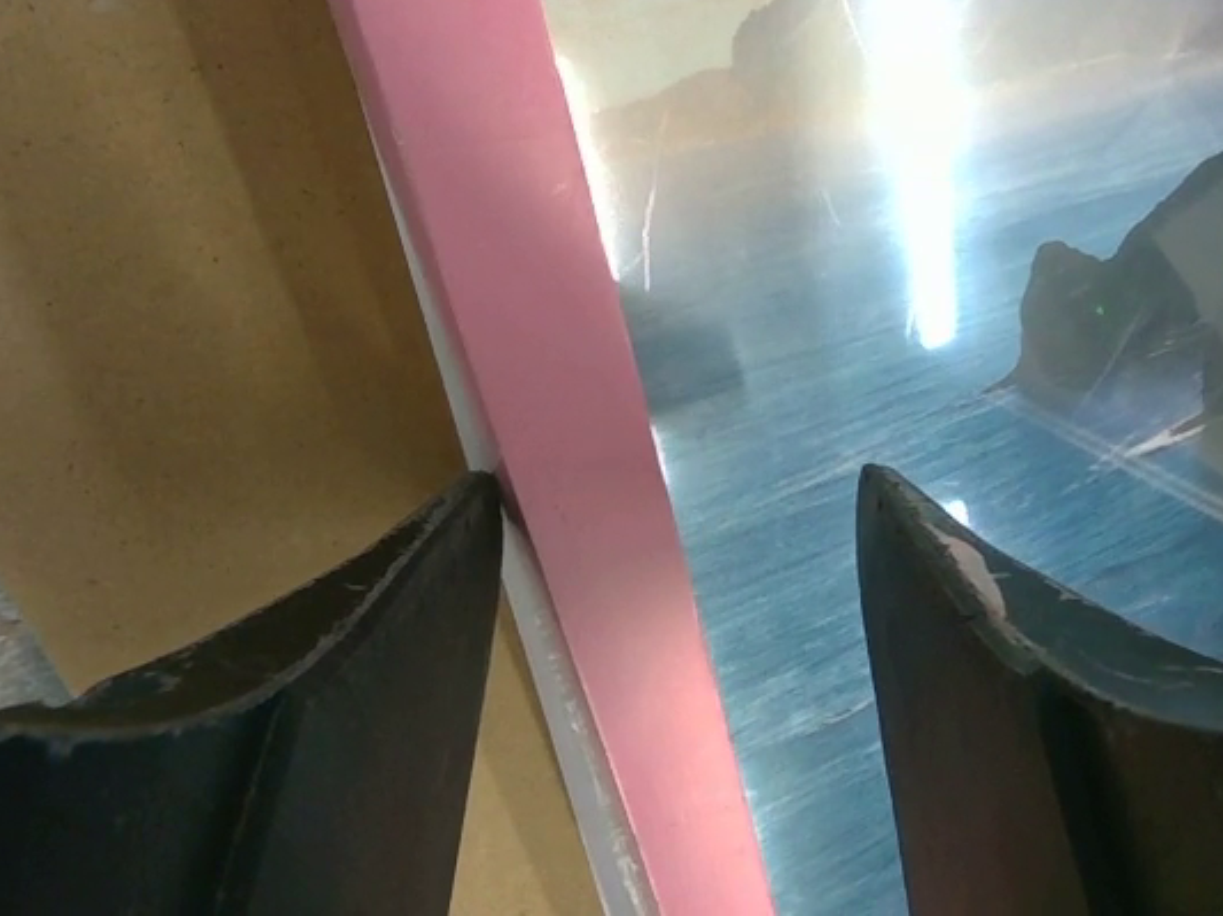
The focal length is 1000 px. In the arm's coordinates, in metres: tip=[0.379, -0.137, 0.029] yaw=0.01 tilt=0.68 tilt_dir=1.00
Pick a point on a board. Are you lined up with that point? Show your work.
Board: at (92, 157)
Spot straight below the gripper: (677, 491)
Offset right in the picture ~ -0.068 m
Offset up in the picture ~ 0.053 m
Picture right, in the arm's axes = (cos(yaw), sin(yaw)) = (cos(0.01), sin(0.01)) = (1.000, 0.010)
Picture up, in the arm's axes = (-sin(yaw), cos(yaw)) = (-0.010, 1.000)
Move = offset right * picture right + offset up * picture up = -0.068 * (1.000, 0.010) + 0.053 * (-0.010, 1.000) = (-0.069, 0.052) m
New position = tip + move = (0.379, -0.137) + (-0.069, 0.052) = (0.310, -0.085) m
Length of the move = sqrt((-0.069)**2 + 0.052**2) = 0.086 m
Lined up (within 0.02 m)? 0.086 >= 0.02, so no
